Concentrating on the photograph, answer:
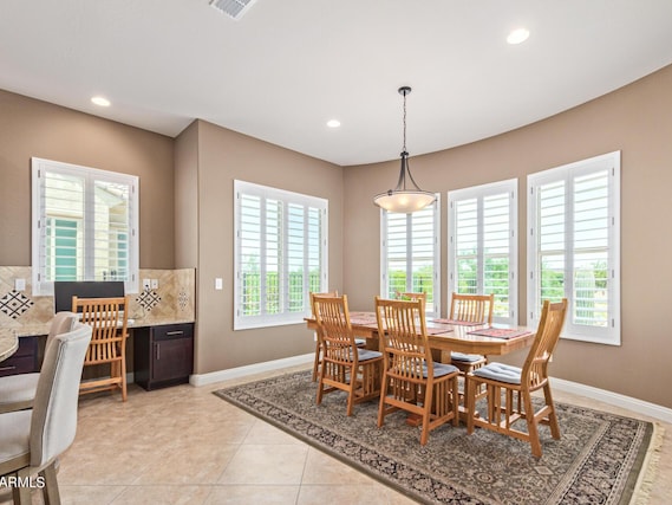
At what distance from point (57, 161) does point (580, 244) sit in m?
5.59

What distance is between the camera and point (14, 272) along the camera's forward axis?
3.63m

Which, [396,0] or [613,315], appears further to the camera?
[613,315]

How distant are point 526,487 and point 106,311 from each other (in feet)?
12.1

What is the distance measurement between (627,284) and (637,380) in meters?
0.87

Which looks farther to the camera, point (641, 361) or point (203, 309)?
point (203, 309)

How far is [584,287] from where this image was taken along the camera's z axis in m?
3.76

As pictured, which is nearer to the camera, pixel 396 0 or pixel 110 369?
pixel 396 0

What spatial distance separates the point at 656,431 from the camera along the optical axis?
2853 mm

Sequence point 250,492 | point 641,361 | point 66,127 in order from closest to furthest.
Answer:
1. point 250,492
2. point 641,361
3. point 66,127

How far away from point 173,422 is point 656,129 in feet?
16.2

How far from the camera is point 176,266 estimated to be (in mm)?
4751

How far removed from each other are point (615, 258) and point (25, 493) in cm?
453

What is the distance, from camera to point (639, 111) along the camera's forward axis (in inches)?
131

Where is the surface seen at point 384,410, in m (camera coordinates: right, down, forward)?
(0.40, 1.32, 3.04)

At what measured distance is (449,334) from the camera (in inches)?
114

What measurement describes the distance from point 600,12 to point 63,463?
470 centimetres

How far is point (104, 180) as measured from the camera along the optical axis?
426 cm

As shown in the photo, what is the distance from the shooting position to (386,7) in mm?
2422

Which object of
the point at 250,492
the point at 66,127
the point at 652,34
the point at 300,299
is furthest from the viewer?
the point at 300,299

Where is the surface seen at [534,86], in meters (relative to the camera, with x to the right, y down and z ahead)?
(1.87, -1.56, 3.42)

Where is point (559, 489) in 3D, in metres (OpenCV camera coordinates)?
(1.29, 1.36, 2.10)

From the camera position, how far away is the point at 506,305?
4452mm
